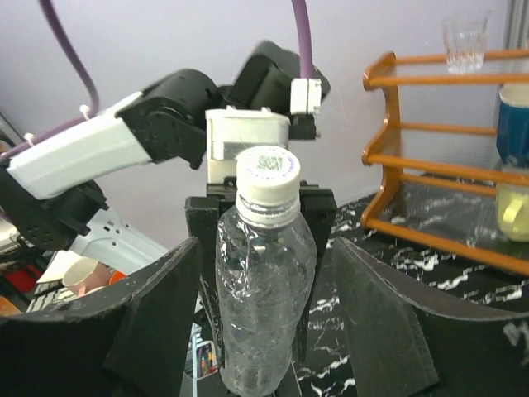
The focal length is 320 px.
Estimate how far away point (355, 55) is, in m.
0.655
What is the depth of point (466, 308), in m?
0.069
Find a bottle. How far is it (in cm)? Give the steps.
Location: (265, 265)
Endpoints: (216, 271), (314, 271)
Apparent size = 314 − 216 = 98 px
True size ≈ 5.2 cm
Distance = focal length × true size / apparent size = 320 × 5.2 / 98 = 17.0 cm
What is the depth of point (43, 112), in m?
0.600
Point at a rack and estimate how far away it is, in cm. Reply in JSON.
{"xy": [390, 72], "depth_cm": 57.4}
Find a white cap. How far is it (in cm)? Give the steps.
Location: (269, 169)
Endpoints: (267, 224), (269, 146)
Apparent size = √((269 − 267)² + (224 − 146)²) = 78 px
True size ≈ 3.7 cm
Distance = focal length × true size / apparent size = 320 × 3.7 / 78 = 15.2 cm
